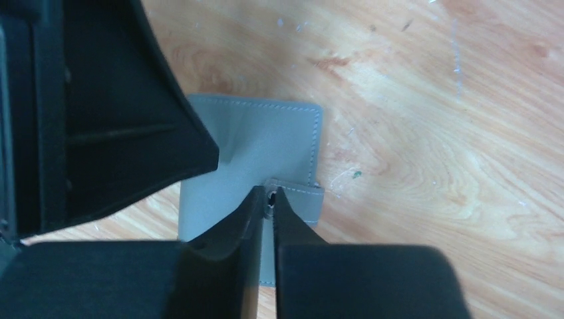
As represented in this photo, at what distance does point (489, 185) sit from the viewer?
0.17 metres

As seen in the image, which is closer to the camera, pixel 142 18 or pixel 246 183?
pixel 142 18

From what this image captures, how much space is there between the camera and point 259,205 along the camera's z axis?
12.0cm

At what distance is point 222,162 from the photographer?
0.17 m

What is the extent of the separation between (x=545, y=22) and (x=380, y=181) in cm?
11.9

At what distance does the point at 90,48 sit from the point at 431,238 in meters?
0.19

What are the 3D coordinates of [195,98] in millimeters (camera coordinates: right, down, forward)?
(-49, -35, 168)

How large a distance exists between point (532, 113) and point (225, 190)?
18.0cm

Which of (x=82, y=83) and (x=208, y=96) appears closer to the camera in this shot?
(x=82, y=83)

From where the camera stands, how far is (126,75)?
0.301 feet

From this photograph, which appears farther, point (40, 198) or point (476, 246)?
point (476, 246)

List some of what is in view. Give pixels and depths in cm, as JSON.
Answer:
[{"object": "table", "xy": [432, 133], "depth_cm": 16.4}, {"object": "holder", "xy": [259, 143], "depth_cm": 16.8}]

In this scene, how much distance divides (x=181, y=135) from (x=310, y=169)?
8.1 centimetres

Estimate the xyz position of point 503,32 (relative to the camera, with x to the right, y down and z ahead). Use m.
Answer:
(0.121, -0.068, 0.153)

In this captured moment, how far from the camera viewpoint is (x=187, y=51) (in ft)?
0.55

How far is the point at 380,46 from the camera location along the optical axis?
15.9cm

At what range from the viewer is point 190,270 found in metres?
0.04

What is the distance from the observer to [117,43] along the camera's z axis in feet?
0.28
